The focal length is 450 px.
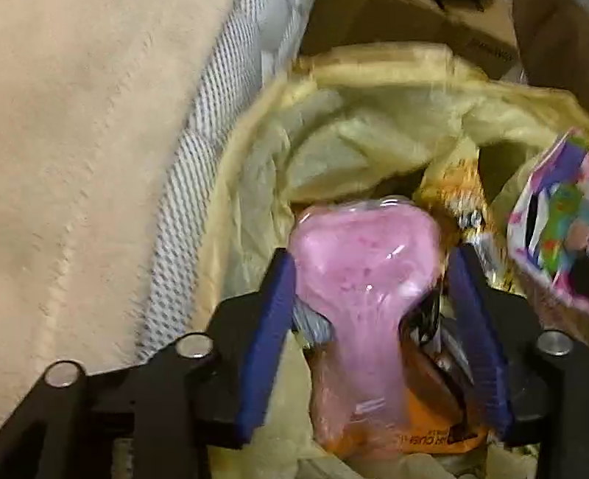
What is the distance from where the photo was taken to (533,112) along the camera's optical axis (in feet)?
0.708

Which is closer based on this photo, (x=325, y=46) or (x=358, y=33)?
(x=358, y=33)

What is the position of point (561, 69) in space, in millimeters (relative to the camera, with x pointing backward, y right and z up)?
(-264, 188, 116)

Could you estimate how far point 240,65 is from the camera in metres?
0.169

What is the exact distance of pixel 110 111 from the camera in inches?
4.89

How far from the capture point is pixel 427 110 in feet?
0.615

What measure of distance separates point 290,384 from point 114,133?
0.286 ft

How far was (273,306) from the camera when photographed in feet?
0.333

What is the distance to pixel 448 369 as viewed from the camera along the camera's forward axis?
168mm

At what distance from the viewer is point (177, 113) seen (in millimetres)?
135

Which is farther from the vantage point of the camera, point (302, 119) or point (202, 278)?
point (302, 119)

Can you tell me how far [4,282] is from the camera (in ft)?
0.318

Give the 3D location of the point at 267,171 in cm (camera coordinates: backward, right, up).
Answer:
(-15.7, -0.9, 2.3)

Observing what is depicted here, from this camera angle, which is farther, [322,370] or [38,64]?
[322,370]

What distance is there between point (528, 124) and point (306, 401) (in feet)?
0.603

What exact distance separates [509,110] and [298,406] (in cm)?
18.1

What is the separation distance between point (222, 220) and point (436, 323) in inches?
3.73

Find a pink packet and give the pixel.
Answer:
(367, 270)
